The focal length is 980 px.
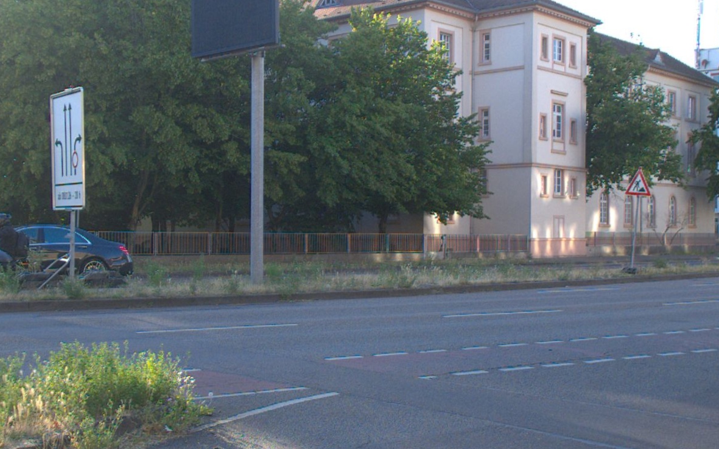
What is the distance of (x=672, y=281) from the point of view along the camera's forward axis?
2700cm

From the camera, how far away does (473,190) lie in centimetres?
4582

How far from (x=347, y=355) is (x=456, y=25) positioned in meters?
44.0

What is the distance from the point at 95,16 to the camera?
3473cm

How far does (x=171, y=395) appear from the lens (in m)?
7.86

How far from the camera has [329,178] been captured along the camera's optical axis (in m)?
37.3

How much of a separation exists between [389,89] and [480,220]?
45.2 feet

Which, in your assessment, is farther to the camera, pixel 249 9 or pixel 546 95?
pixel 546 95

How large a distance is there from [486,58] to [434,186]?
44.7 ft

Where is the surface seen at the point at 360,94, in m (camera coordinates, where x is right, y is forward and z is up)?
(0.03, 38.48, 4.85)

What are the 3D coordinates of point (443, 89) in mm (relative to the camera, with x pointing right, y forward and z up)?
(3943, 46761, 6074)

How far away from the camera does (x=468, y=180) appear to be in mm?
48605

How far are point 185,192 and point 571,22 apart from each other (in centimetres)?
2674

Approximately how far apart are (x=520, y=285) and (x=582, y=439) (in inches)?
639

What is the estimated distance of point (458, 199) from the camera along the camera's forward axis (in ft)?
147

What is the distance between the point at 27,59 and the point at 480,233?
29.1 m

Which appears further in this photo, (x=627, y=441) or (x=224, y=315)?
(x=224, y=315)

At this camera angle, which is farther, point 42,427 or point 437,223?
point 437,223

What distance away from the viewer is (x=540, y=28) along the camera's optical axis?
53221 mm

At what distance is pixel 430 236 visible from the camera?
51962mm

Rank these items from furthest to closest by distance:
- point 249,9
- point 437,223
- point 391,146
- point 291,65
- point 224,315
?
1. point 437,223
2. point 391,146
3. point 291,65
4. point 249,9
5. point 224,315

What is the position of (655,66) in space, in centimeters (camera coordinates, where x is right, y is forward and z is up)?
(2123, 7201, 1083)

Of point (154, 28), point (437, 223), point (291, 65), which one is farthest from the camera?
point (437, 223)
